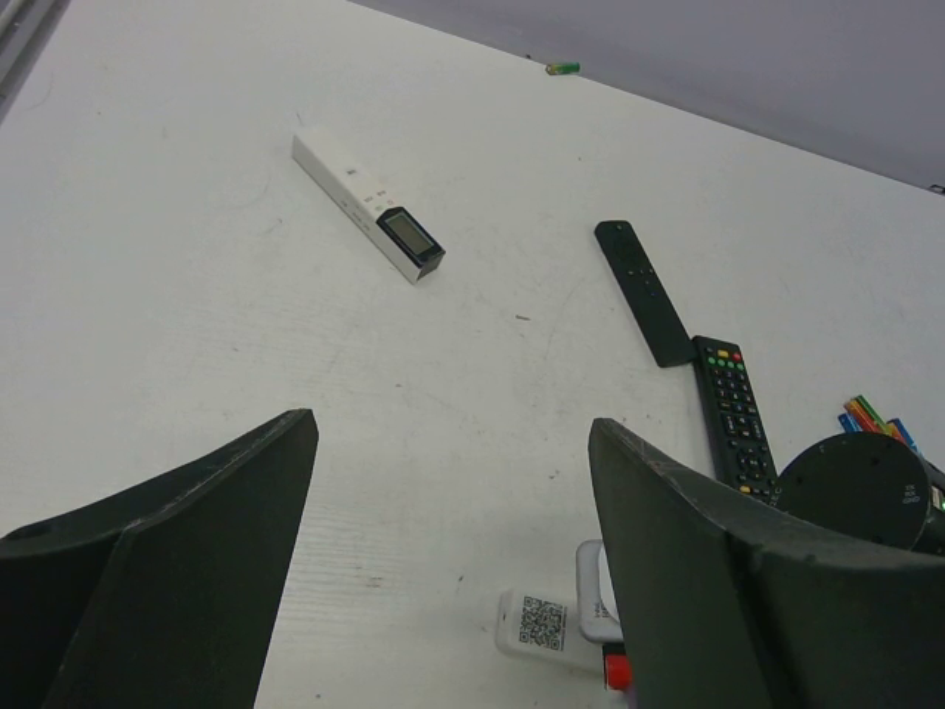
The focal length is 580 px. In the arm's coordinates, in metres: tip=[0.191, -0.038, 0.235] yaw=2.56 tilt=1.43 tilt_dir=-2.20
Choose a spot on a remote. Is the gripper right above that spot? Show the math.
Remote: at (665, 333)
Going straight down, the gripper lands at: (334, 577)
Error right in the picture ~ 0.250 m
Error up in the picture ~ 0.216 m
Picture right, in the arm's axes = (cos(yaw), sin(yaw)) = (cos(2.56), sin(2.56)) = (-0.836, 0.549)
Picture up, in the arm's axes = (-sin(yaw), cos(yaw)) = (-0.549, -0.836)
Move = error right * picture right + error up * picture up = 0.250 * (-0.836, 0.549) + 0.216 * (-0.549, -0.836) = (-0.328, -0.043) m
Goal = tip + move = (0.191, -0.038) + (-0.328, -0.043) = (-0.137, -0.081) m
Distance to move = sqrt((-0.328)**2 + (-0.043)**2) = 0.331 m
Lined up (within 0.02 m)? 0.331 >= 0.02, so no
